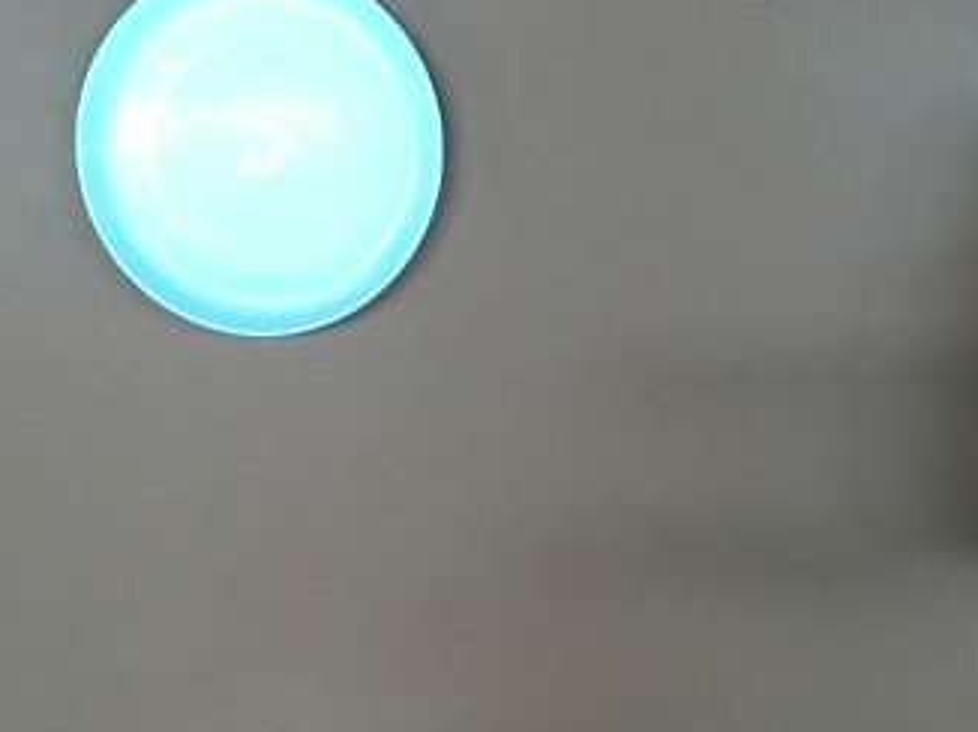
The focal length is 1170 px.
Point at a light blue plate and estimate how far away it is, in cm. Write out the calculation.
Location: (259, 124)
Edges: (76, 145), (442, 145)
Size in the image = 442 - 76 = 366 px
Physical size ≈ 18.5 cm
Distance = focal length · physical size / size in the image = 1170 · 18.5 / 366 = 59.1 cm
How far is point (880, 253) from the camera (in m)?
0.606
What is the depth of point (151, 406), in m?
0.630
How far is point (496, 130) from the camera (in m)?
0.596
